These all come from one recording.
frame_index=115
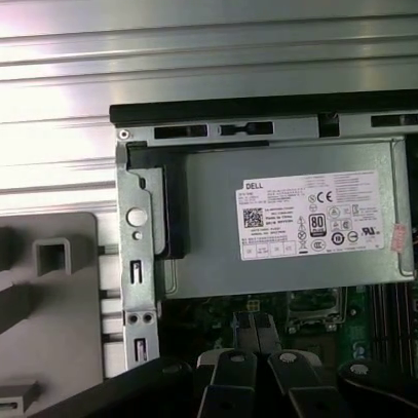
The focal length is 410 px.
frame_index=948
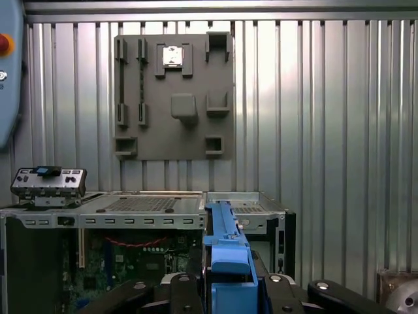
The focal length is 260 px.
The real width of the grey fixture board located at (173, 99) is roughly 8.0 in.
